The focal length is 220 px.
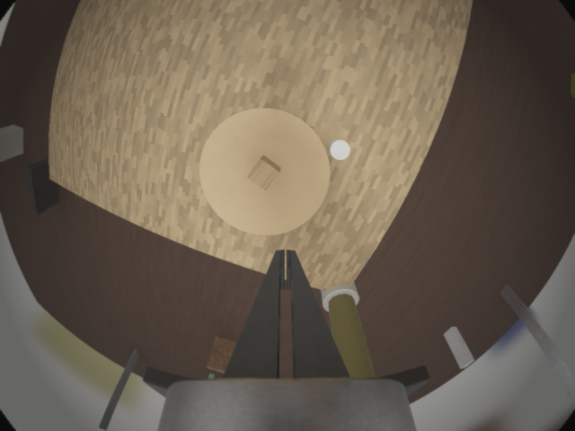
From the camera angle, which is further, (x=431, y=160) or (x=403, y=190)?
(x=431, y=160)

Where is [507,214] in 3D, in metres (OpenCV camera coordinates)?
(1.686, -0.010, 1.038)

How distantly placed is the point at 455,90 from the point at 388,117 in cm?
97.2

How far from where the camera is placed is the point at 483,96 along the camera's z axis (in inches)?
29.07

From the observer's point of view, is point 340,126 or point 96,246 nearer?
point 340,126

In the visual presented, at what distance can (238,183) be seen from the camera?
0.380 meters

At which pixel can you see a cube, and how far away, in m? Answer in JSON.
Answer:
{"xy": [264, 172], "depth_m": 0.333}

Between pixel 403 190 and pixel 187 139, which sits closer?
pixel 187 139

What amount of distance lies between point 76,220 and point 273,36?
1.942 meters

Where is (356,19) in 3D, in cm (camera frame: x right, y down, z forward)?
(11.9, -33.9, 24.9)

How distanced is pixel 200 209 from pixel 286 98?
0.265m

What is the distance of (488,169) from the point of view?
3.016 ft

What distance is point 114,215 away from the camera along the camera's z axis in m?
1.125

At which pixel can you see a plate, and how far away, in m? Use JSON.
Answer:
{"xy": [243, 153], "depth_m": 0.357}

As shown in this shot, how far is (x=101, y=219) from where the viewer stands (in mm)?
1142

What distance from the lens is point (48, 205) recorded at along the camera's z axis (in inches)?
37.57

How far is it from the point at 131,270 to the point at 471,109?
2.506 m

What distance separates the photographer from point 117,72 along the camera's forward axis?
280mm

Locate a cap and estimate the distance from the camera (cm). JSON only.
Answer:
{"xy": [339, 149], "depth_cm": 32.5}

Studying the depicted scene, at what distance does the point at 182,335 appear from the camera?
163.7 cm
